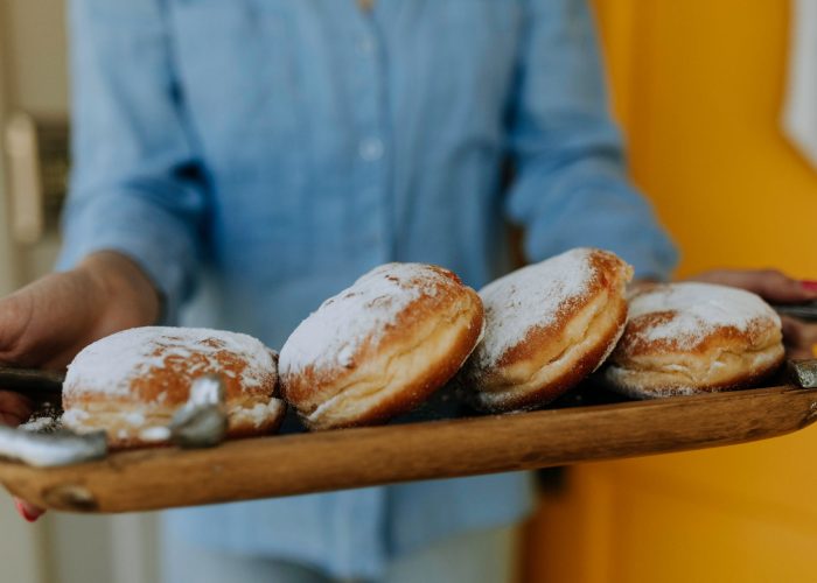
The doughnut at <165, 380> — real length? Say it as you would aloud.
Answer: Nine centimetres.
